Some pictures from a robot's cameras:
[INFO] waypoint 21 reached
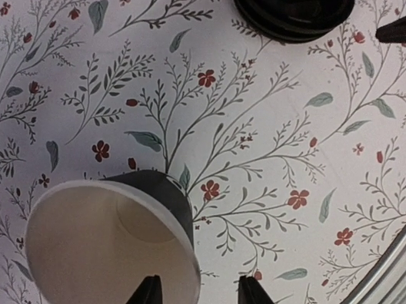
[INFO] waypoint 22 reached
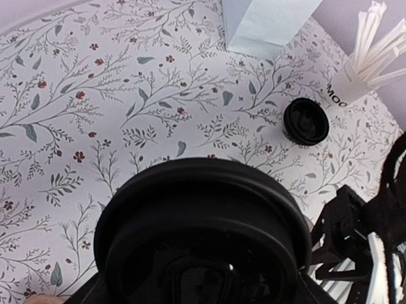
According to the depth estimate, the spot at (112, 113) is 38.5 cm from the camera.
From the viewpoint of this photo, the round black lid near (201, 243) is 7.9 cm away.
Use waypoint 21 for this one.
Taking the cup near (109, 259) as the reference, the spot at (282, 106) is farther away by 3.7 cm.
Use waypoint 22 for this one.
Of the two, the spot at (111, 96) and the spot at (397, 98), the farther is the spot at (397, 98).
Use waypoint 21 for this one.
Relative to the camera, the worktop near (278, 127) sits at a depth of 20.1 cm.
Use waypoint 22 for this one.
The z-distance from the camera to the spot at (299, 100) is 45.3 cm.
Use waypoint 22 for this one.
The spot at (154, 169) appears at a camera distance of 8.8 cm.
